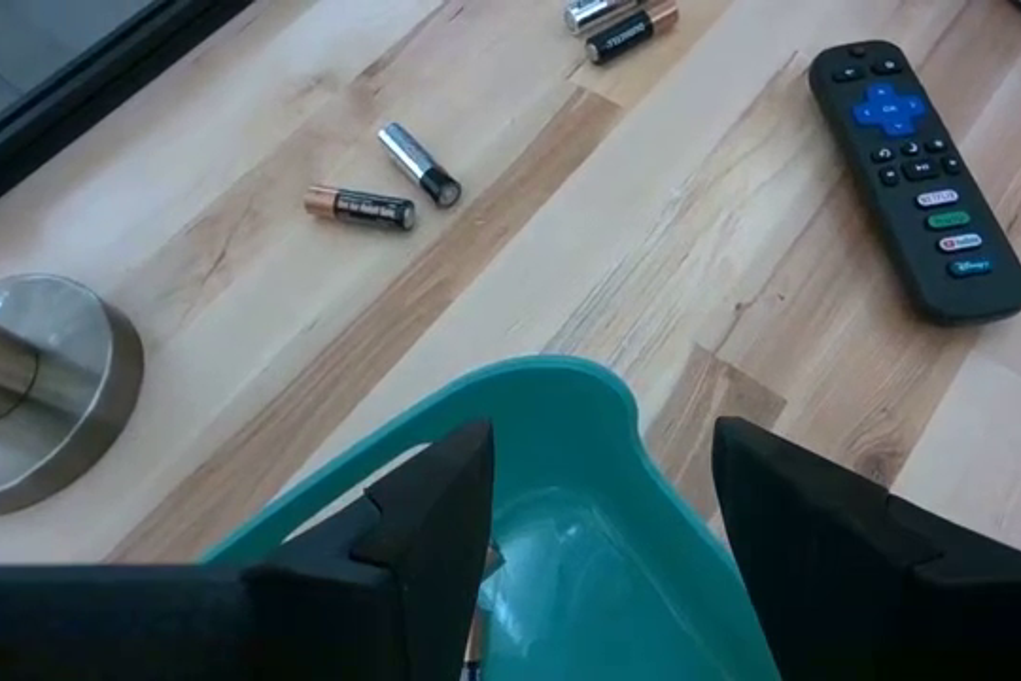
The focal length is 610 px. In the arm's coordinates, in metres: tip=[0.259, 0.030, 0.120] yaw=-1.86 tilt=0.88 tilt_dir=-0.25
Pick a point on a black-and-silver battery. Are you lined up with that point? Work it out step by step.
Black-and-silver battery: at (415, 161)
Going straight down, the gripper lands at: (589, 570)
Offset right in the picture ≈ -0.074 m
Offset up in the picture ≈ 0.171 m
Picture right, in the arm's axes = (cos(yaw), sin(yaw)) = (cos(-1.86), sin(-1.86)) = (-0.285, -0.958)
Picture up, in the arm's axes = (-sin(yaw), cos(yaw)) = (0.958, -0.285)
Move = offset right × picture right + offset up × picture up = -0.074 × (-0.285, -0.958) + 0.171 × (0.958, -0.285) = (0.185, 0.022) m
New position = tip + move = (0.259, 0.030) + (0.185, 0.022) = (0.444, 0.052) m
Distance to move = √(0.185² + 0.022²) = 0.186 m
Lined up (within 0.02 m)? 0.186 ≥ 0.02, so no
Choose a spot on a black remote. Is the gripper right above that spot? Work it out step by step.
Black remote: at (957, 263)
Going straight down, the gripper lands at: (589, 570)
Offset right in the picture ≈ 0.137 m
Offset up in the picture ≈ 0.100 m
Picture right, in the arm's axes = (cos(yaw), sin(yaw)) = (cos(-1.86), sin(-1.86)) = (-0.285, -0.958)
Picture up, in the arm's axes = (-sin(yaw), cos(yaw)) = (0.958, -0.285)
Move = offset right × picture right + offset up × picture up = 0.137 × (-0.285, -0.958) + 0.100 × (0.958, -0.285) = (0.057, -0.160) m
New position = tip + move = (0.259, 0.030) + (0.057, -0.160) = (0.316, -0.130) m
Distance to move = √(0.057² + (-0.160)²) = 0.170 m
Lined up (within 0.02 m)? 0.170 ≥ 0.02, so no
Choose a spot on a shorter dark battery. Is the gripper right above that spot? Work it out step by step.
Shorter dark battery: at (339, 205)
Going straight down, the gripper lands at: (589, 570)
Offset right in the picture ≈ -0.106 m
Offset up in the picture ≈ 0.150 m
Picture right, in the arm's axes = (cos(yaw), sin(yaw)) = (cos(-1.86), sin(-1.86)) = (-0.285, -0.958)
Picture up, in the arm's axes = (-sin(yaw), cos(yaw)) = (0.958, -0.285)
Move = offset right × picture right + offset up × picture up = -0.106 × (-0.285, -0.958) + 0.150 × (0.958, -0.285) = (0.174, 0.059) m
New position = tip + move = (0.259, 0.030) + (0.174, 0.059) = (0.433, 0.089) m
Distance to move = √(0.174² + 0.059²) = 0.184 m
Lined up (within 0.02 m)? 0.184 ≥ 0.02, so no
